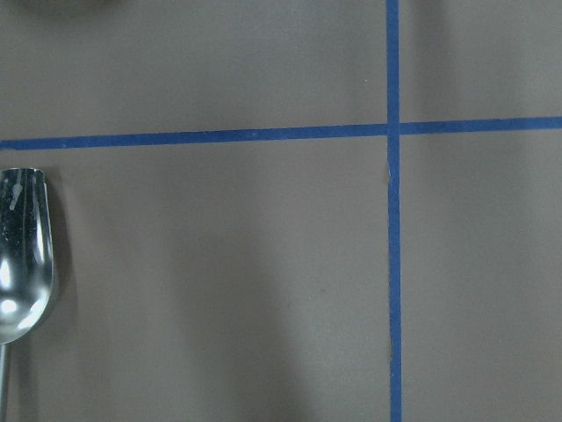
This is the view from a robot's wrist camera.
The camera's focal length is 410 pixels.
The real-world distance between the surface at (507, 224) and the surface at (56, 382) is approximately 420 mm.
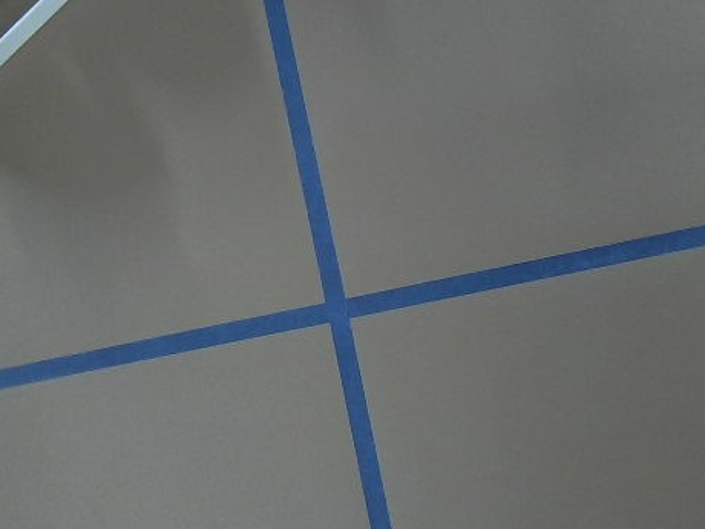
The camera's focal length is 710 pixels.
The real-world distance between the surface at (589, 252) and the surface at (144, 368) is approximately 227 mm.
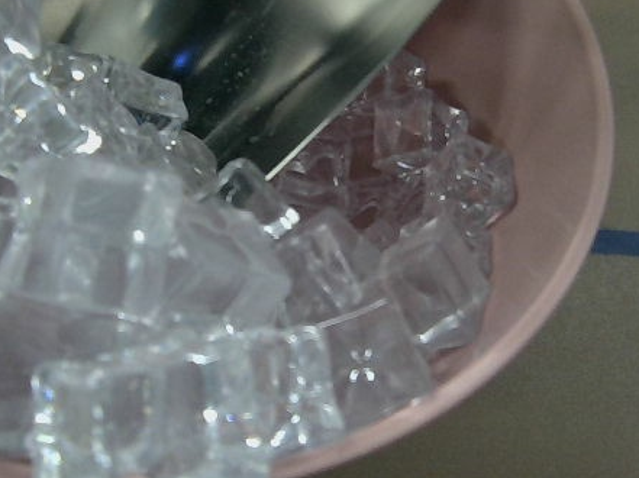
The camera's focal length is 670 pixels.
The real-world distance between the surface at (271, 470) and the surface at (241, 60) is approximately 116 mm.
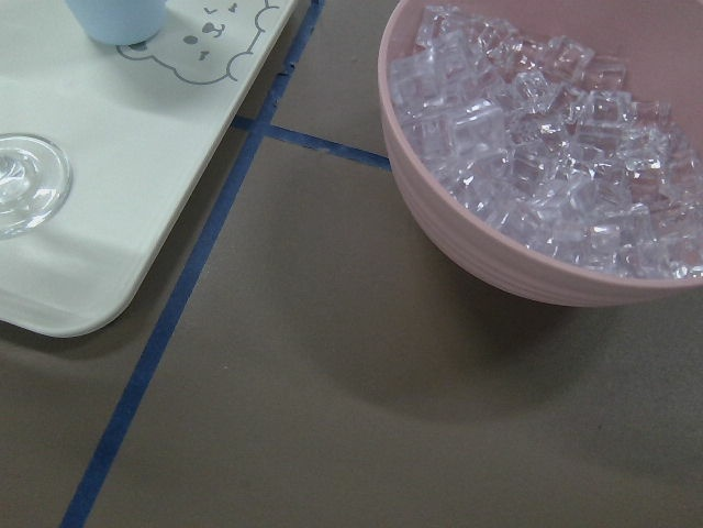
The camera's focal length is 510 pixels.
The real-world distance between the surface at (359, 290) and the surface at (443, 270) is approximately 50 mm.
